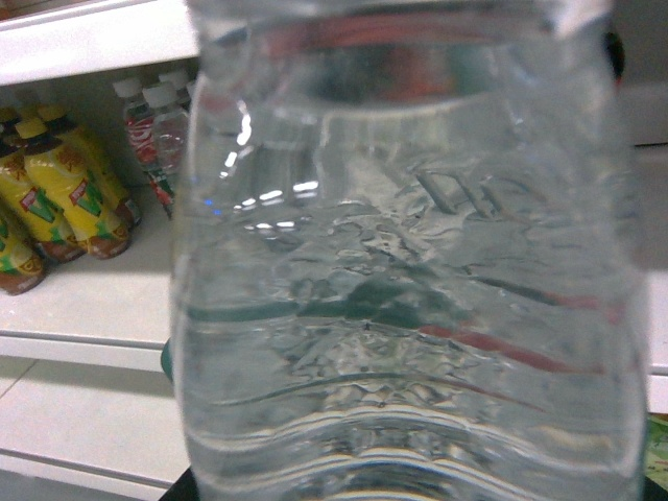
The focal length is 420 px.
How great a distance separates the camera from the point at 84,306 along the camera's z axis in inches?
21.22

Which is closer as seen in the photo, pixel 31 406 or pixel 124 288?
pixel 124 288

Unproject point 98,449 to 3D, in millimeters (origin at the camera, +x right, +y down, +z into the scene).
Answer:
(-394, 302, 671)

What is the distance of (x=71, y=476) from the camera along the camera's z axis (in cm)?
65.4

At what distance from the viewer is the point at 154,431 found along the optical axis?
67.5 cm

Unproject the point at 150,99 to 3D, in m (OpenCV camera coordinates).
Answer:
(-0.200, -0.170, 0.432)

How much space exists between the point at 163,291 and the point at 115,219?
16.5 centimetres

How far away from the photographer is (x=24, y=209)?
0.572m

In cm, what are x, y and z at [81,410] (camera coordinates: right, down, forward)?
(-46.5, 26.5, 74.0)

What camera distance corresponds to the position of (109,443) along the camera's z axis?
676 mm

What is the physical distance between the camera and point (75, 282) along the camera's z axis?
588mm

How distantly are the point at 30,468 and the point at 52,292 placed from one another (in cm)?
33.3

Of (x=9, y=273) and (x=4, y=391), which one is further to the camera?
(x=4, y=391)

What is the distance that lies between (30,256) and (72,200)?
0.117 meters

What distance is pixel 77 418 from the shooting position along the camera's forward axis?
72.9 centimetres

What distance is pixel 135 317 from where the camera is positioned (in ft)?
1.645

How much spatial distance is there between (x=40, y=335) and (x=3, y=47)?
386 millimetres

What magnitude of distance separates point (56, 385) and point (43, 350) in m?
0.362

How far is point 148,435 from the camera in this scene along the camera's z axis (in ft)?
2.205

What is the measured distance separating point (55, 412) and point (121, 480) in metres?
0.232
